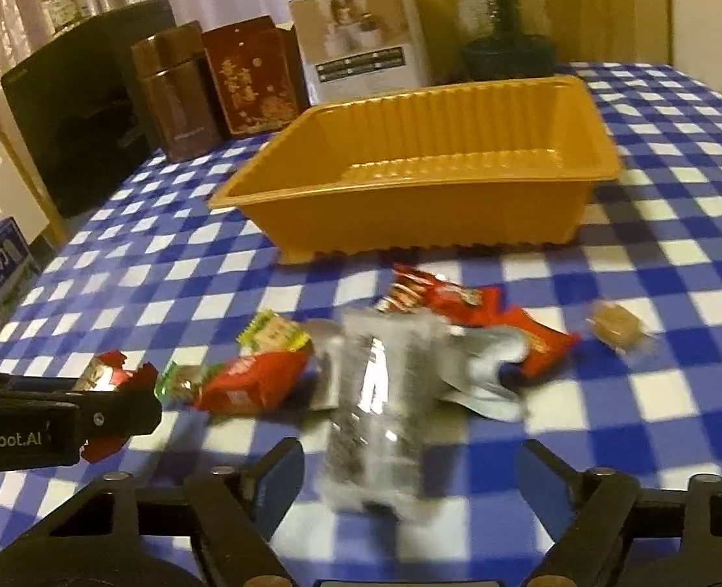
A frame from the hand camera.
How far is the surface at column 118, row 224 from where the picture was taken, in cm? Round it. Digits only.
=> 54
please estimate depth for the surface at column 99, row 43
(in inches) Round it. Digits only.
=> 28
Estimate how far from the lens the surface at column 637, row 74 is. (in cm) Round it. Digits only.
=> 56
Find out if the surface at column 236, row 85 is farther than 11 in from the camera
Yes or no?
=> yes
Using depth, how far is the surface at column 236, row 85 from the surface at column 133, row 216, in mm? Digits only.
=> 226
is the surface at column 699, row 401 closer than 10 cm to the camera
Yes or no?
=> no
